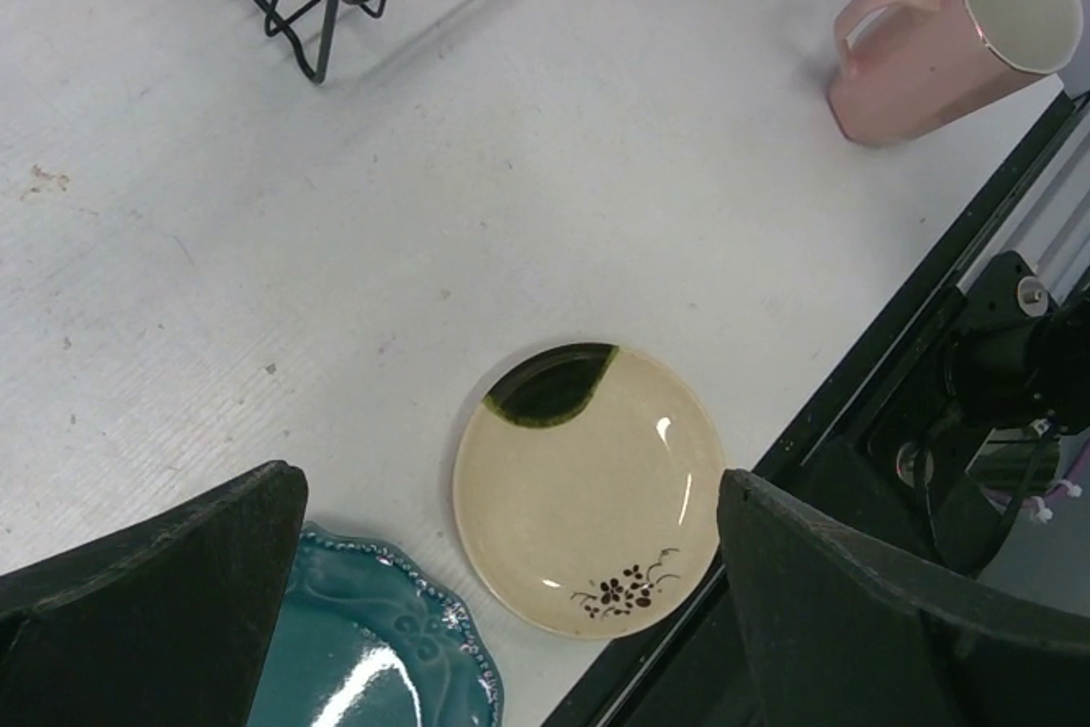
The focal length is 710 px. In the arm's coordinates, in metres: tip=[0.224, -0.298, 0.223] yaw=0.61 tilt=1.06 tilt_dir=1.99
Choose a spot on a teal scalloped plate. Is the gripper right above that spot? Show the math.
Teal scalloped plate: pixel (378, 691)
Where the gripper would land: (382, 493)
Offset right in the image ~ 0.001 m
Offset up in the image ~ -0.092 m
Image right, in the arm's axes = (cos(yaw), sin(yaw)) = (cos(0.61), sin(0.61)) = (0.820, 0.573)
Image up, in the arm's axes = (-sin(yaw), cos(yaw)) = (-0.573, 0.820)
Move = offset right * image right + offset up * image up = 0.001 * (0.820, 0.573) + (-0.092) * (-0.573, 0.820) = (0.054, -0.075) m
Goal = tip + move = (0.224, -0.298) + (0.054, -0.075) = (0.278, -0.373) m
Length of the move = sqrt(0.054**2 + (-0.075)**2) = 0.092 m
Lined up (within 0.02 m)? 0.092 >= 0.02, so no
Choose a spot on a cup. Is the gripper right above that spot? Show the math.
Cup: pixel (941, 56)
Where the gripper would land: (382, 493)
Offset right in the image ~ 0.269 m
Offset up in the image ~ 0.231 m
Image right, in the arm's axes = (cos(yaw), sin(yaw)) = (cos(0.61), sin(0.61)) = (0.820, 0.573)
Image up, in the arm's axes = (-sin(yaw), cos(yaw)) = (-0.573, 0.820)
Move = offset right * image right + offset up * image up = 0.269 * (0.820, 0.573) + 0.231 * (-0.573, 0.820) = (0.088, 0.344) m
Goal = tip + move = (0.224, -0.298) + (0.088, 0.344) = (0.312, 0.046) m
Length of the move = sqrt(0.088**2 + 0.344**2) = 0.355 m
Lined up (within 0.02 m)? 0.355 >= 0.02, so no
